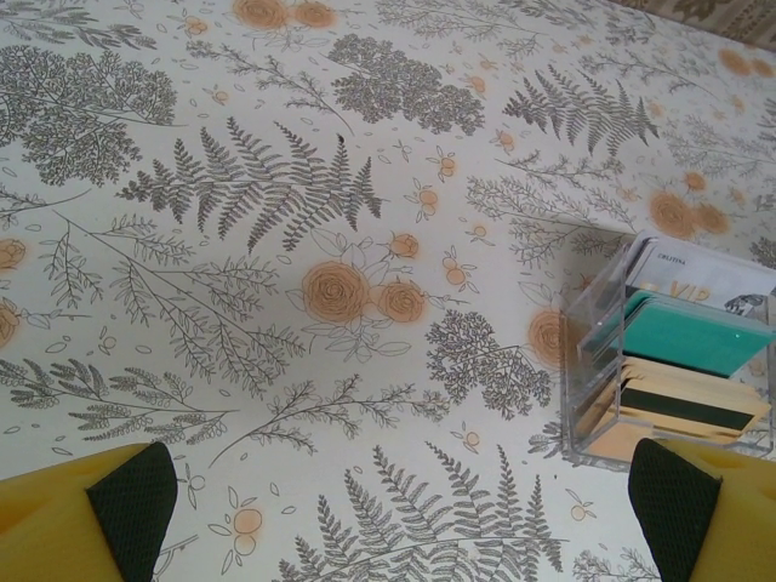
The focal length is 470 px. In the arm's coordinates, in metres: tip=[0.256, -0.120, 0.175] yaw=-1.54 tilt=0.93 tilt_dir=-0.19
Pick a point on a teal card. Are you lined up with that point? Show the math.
Teal card: at (691, 341)
Going straight down, the gripper lands at: (308, 498)
Offset right in the picture ≈ 0.206 m
Offset up in the picture ≈ 0.080 m
Picture right, in the arm's axes = (cos(yaw), sin(yaw)) = (cos(-1.54), sin(-1.54)) = (0.031, -1.000)
Picture up, in the arm's axes = (-sin(yaw), cos(yaw)) = (1.000, 0.031)
Move = offset right × picture right + offset up × picture up = 0.206 × (0.031, -1.000) + 0.080 × (1.000, 0.031) = (0.086, -0.204) m
Target = tip + move = (0.256, -0.120) + (0.086, -0.204) = (0.342, -0.324) m
Distance to move = √(0.086² + (-0.204)²) = 0.221 m
Lined up (within 0.02 m)? 0.221 ≥ 0.02, so no
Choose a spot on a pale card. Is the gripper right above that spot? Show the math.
Pale card: at (709, 273)
Going straight down, the gripper lands at: (308, 498)
Offset right in the picture ≈ 0.215 m
Offset up in the picture ≈ 0.116 m
Picture right, in the arm's axes = (cos(yaw), sin(yaw)) = (cos(-1.54), sin(-1.54)) = (0.031, -1.000)
Picture up, in the arm's axes = (-sin(yaw), cos(yaw)) = (1.000, 0.031)
Move = offset right × picture right + offset up × picture up = 0.215 × (0.031, -1.000) + 0.116 × (1.000, 0.031) = (0.123, -0.211) m
Target = tip + move = (0.256, -0.120) + (0.123, -0.211) = (0.379, -0.331) m
Distance to move = √(0.123² + (-0.211)²) = 0.244 m
Lined up (within 0.02 m)? 0.244 ≥ 0.02, so no
